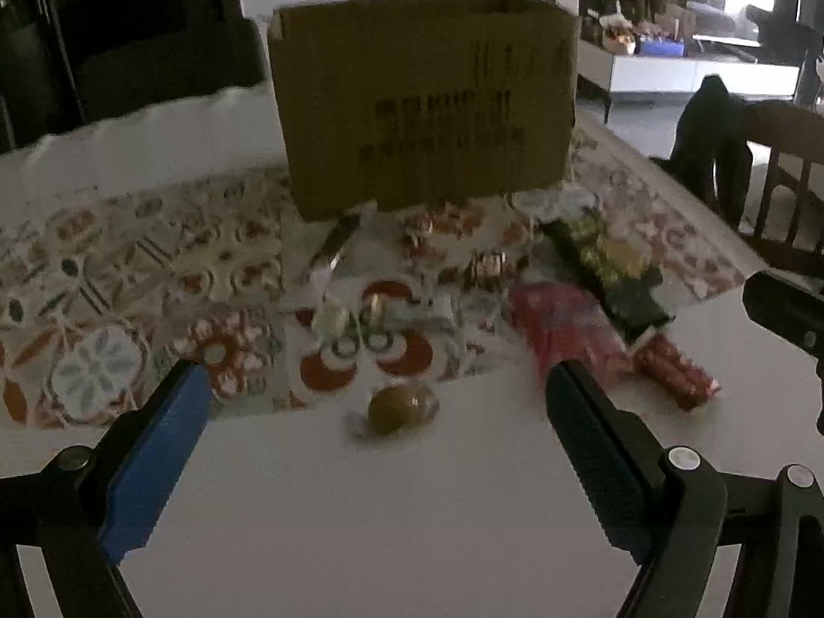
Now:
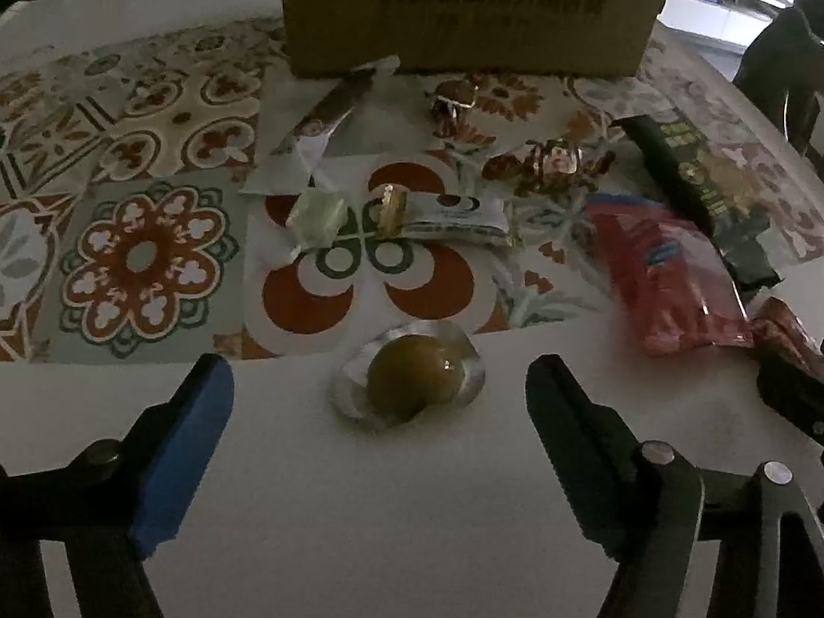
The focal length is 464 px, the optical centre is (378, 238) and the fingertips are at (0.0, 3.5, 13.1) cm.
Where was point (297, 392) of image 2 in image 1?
[324, 425]
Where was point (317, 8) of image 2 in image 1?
[315, 171]
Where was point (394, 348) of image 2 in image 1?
[382, 394]
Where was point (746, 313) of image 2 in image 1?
[628, 348]
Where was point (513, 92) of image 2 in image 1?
[463, 214]
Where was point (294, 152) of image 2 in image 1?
[310, 280]
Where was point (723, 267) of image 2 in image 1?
[608, 320]
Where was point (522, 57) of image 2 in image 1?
[470, 184]
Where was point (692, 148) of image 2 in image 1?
[593, 237]
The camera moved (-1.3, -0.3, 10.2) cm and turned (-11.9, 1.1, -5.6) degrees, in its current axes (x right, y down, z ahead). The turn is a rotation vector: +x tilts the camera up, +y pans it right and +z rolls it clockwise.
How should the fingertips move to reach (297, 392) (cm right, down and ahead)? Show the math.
Match in image 1: (324, 425)
Lens distortion: too large to triangulate
Depth ≈ 13.9 cm
Right of the camera ≈ -2.6 cm
Down from the camera ≈ 4.9 cm
From the fingertips = (right, down, depth) − fingertips = (-2.6, 4.9, 13.9) − (0.0, 3.5, 13.1) = (-2.6, 1.4, 0.8) cm
Is that point where the fingertips would close? maybe
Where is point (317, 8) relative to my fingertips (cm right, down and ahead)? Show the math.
Match in image 1: (315, 171)
Lens distortion: too large to triangulate
Depth ≈ 22.3 cm
Right of the camera ≈ -3.2 cm
Down from the camera ≈ -12.2 cm
From the fingertips = (right, down, depth) − fingertips = (-3.2, -12.2, 22.3) − (0.0, 3.5, 13.1) = (-3.2, -15.7, 9.2) cm
Is that point where the fingertips would close? no
